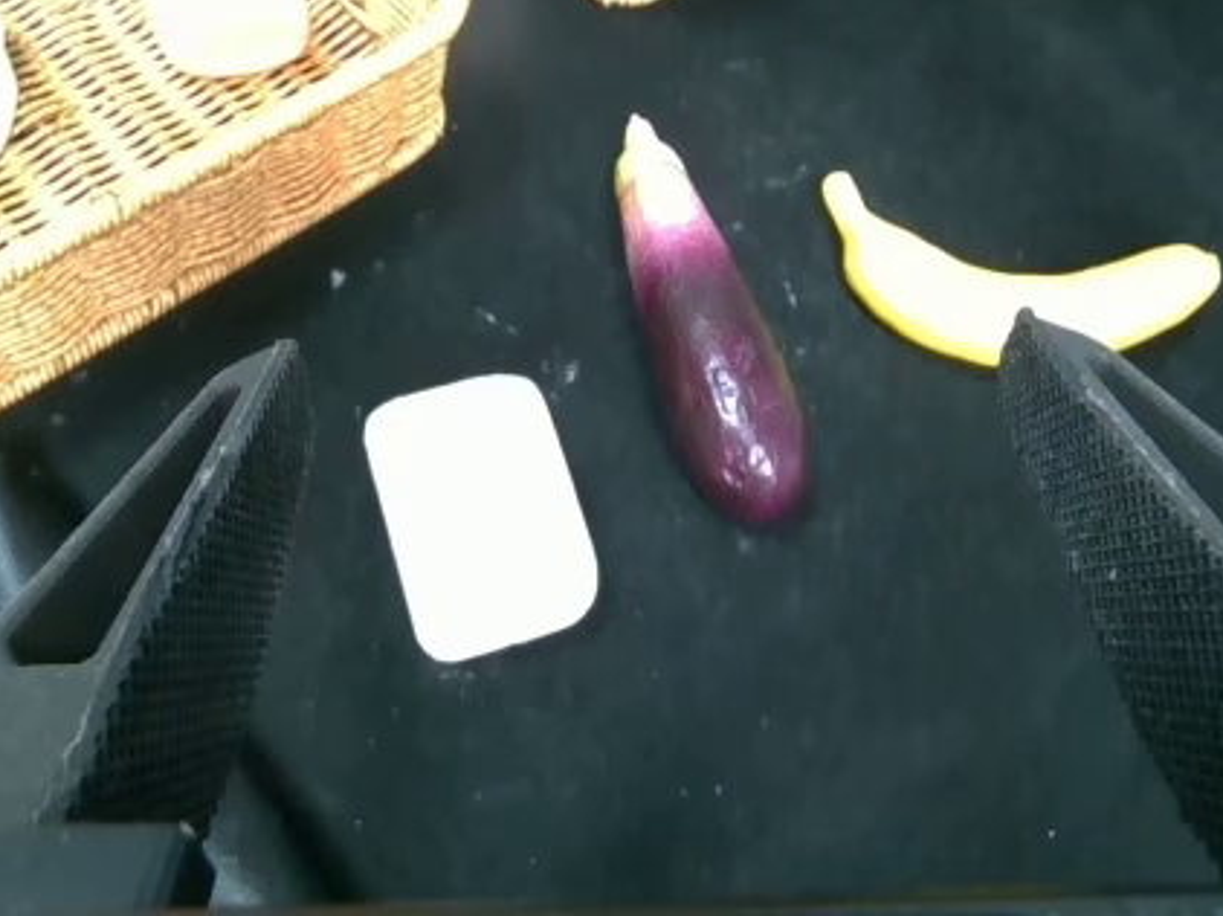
Q1. What's the span of the soap bar along its longest direction in cm? Format: JSON
A1. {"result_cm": 8.7}

Q2. How wide do my fingers need to spread to hold the soap bar in cm? Format: JSON
A2. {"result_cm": 6.1}

Q3. Quick one: depth of the eggplant in cm? Format: JSON
A3. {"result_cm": 31.8}

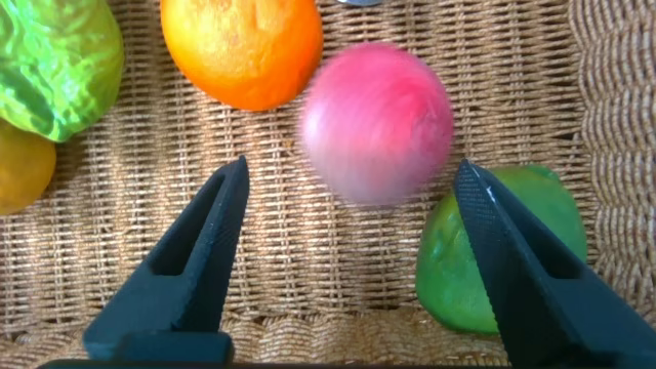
Q4. How wide do my fingers need to spread to hold the pink-red peach in cm? Format: JSON
A4. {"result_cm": 6.8}

Q5. Quick one: depth of the pink-red peach in cm? Format: JSON
A5. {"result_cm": 13.5}

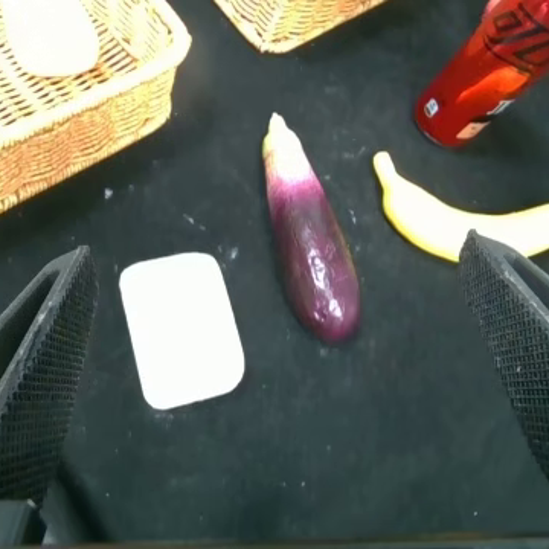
Q6. How wide do my fingers need to spread to hold the white soap in cm? Format: JSON
A6. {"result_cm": 6.0}

Q7. Quick one: depth of the white soap in cm? Format: JSON
A7. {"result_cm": 28.1}

